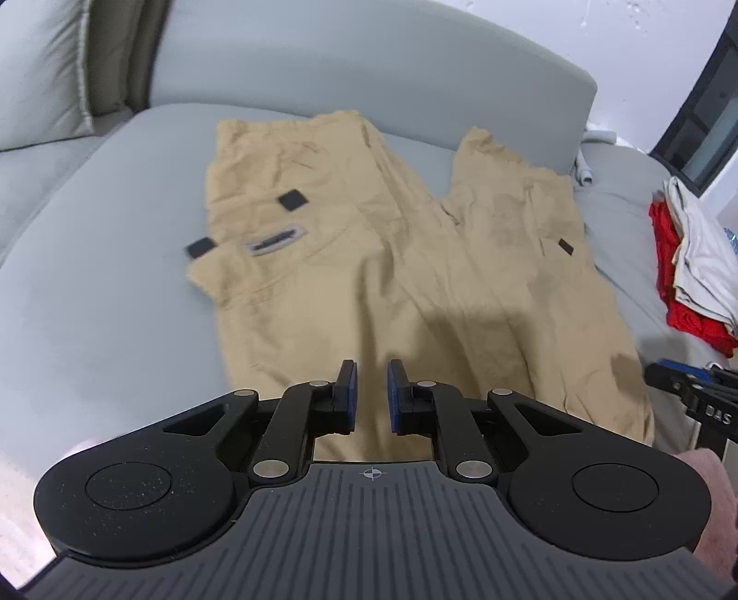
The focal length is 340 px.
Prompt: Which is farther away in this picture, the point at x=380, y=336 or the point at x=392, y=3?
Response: The point at x=392, y=3

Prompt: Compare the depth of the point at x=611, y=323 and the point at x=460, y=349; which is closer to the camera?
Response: The point at x=460, y=349

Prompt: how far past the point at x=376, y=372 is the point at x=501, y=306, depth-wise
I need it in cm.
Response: About 5 centimeters

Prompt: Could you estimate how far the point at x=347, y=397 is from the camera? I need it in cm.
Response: About 10 centimeters

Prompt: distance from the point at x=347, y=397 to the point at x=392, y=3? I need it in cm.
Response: About 60 centimeters

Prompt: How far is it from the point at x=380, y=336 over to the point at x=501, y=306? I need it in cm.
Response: About 11 centimeters

